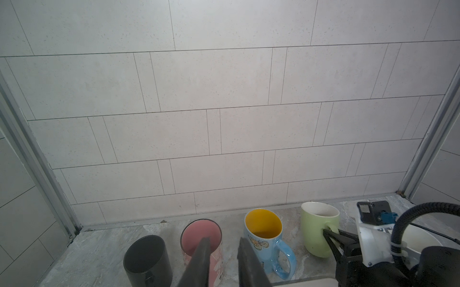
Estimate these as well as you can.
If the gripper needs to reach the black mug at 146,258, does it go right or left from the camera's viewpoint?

left

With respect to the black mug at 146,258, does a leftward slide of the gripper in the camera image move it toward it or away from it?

toward it

